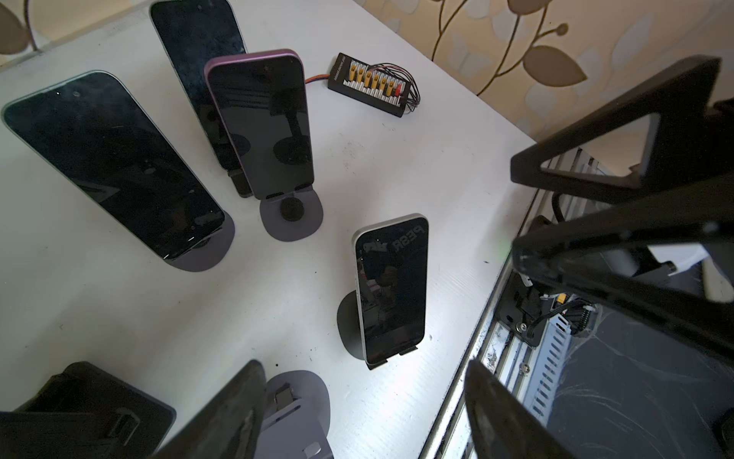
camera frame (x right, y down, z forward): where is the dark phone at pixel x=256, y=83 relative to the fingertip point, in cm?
(-8.4, -15.4, 10.1)
